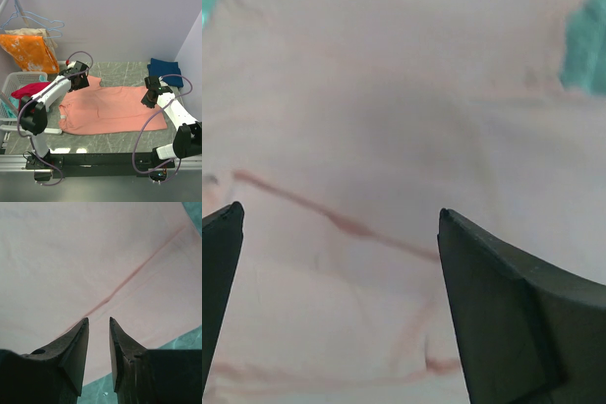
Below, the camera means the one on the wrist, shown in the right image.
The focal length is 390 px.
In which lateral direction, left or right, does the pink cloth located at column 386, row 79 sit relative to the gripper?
right
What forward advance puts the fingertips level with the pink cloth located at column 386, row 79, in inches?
5.3
